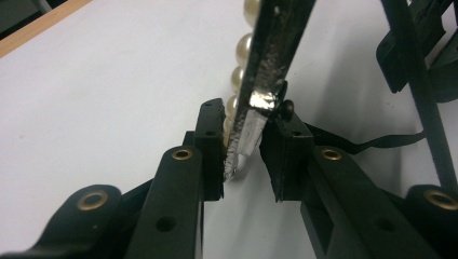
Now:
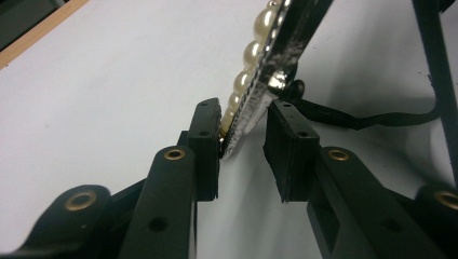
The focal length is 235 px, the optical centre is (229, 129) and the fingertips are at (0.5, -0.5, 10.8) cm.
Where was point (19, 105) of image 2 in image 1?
out of view
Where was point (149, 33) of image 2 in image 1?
[136, 49]
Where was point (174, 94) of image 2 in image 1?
[157, 111]
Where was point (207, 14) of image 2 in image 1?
[195, 34]
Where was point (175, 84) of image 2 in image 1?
[159, 101]
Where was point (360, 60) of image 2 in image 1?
[337, 88]
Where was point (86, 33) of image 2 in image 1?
[71, 44]
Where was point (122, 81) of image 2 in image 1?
[105, 94]
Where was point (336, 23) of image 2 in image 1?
[316, 51]
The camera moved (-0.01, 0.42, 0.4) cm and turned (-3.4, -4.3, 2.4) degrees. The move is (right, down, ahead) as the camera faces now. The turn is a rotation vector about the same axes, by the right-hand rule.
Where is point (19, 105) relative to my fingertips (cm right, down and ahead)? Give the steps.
In image 1: out of view, so can't triangulate
Depth by eye ~ 21.5 cm
Right of the camera = (x - centre x) * depth / focal length = (19 - 229) * 21.5 / 235 = -19.2 cm
Down from the camera = (y - centre y) * depth / focal length = (105 - 129) * 21.5 / 235 = -2.2 cm
From the fingertips = (right, down, depth) - fingertips = (-19.2, -2.2, 21.5) - (0.5, -0.5, 10.8) = (-19.7, -1.7, 10.7) cm
Is that point where the fingertips would close? no
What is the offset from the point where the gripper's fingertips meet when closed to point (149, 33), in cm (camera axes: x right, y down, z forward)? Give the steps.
In image 1: (136, 49)
Lens distortion: small
With the camera's turn undone = (136, 49) rotated by (3.4, 4.3, -2.4) degrees = (151, 39)
Shift in y = 39 - 33 = 6 px, too small to triangulate
Depth by eye ~ 24.5 cm
Right of the camera = (x - centre x) * depth / focal length = (149 - 229) * 24.5 / 235 = -8.3 cm
Down from the camera = (y - centre y) * depth / focal length = (33 - 129) * 24.5 / 235 = -10.0 cm
From the fingertips = (right, down, depth) - fingertips = (-8.3, -10.0, 24.5) - (0.5, -0.5, 10.8) = (-8.8, -9.5, 13.7) cm
Is that point where the fingertips would close? no
